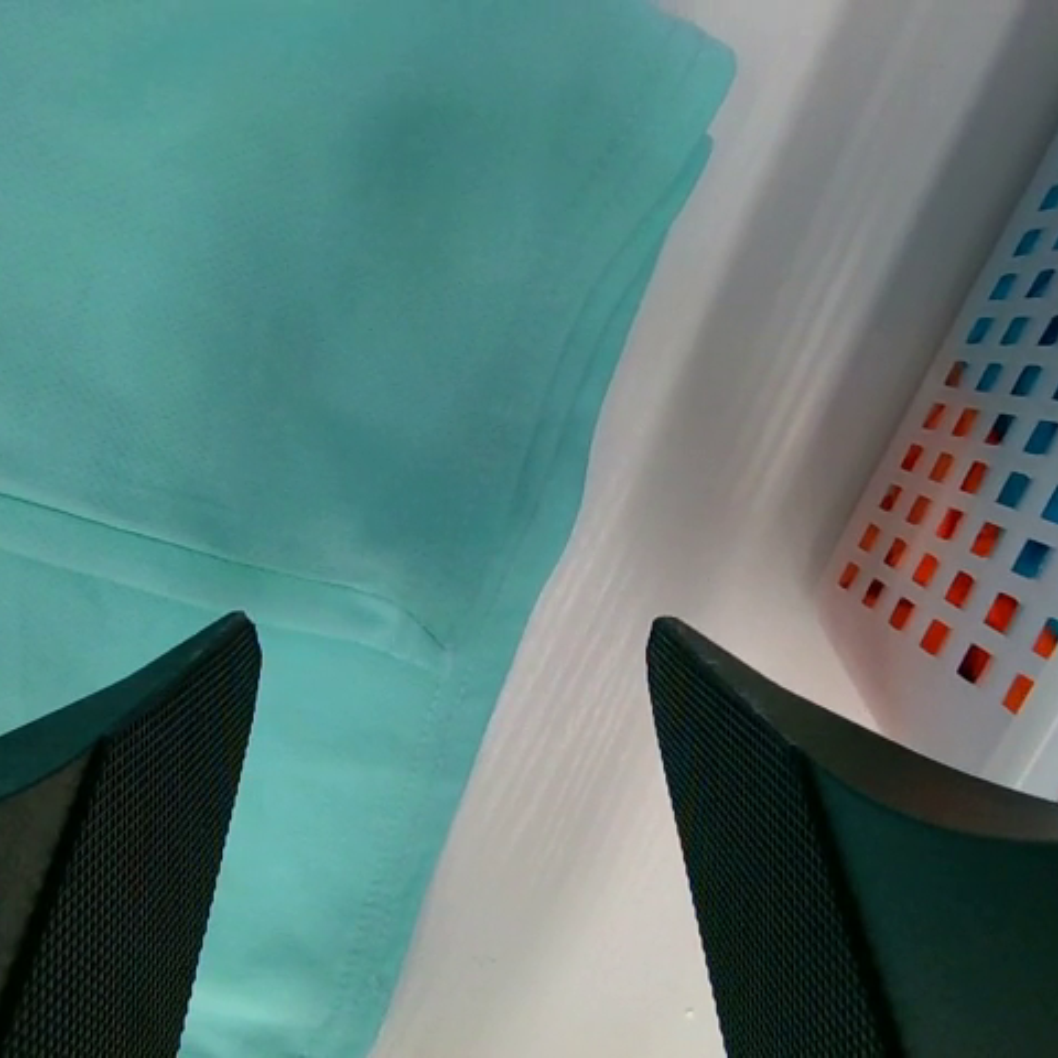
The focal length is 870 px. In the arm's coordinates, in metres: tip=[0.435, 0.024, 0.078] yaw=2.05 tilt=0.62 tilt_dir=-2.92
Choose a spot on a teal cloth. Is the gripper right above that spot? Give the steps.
Teal cloth: pixel (175, 314)
Spot straight below the gripper: (410, 544)
Gap right in the picture ≈ -0.049 m
Gap up in the picture ≈ 0.051 m
Picture right, in the arm's axes = (cos(yaw), sin(yaw)) = (cos(2.05), sin(2.05)) = (-0.461, 0.887)
Picture up, in the arm's axes = (-sin(yaw), cos(yaw)) = (-0.887, -0.461)
Move = gap right · picture right + gap up · picture up = -0.049 · (-0.461, 0.887) + 0.051 · (-0.887, -0.461) = (-0.023, -0.067) m
Goal = tip + move = (0.435, 0.024) + (-0.023, -0.067) = (0.412, -0.043) m
Length of the move = √((-0.023)² + (-0.067)²) = 0.071 m
Lined up (within 0.02 m)? 0.071 ≥ 0.02, so no
